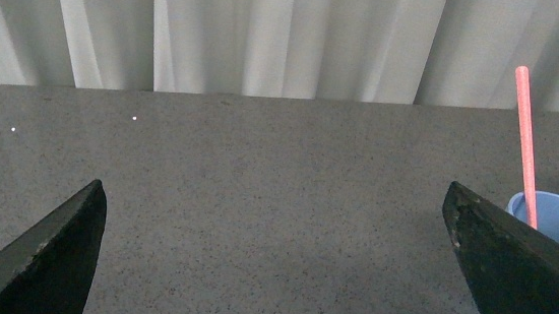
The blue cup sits 35 centimeters from the camera.
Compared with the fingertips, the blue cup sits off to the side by 27 centimeters to the right.
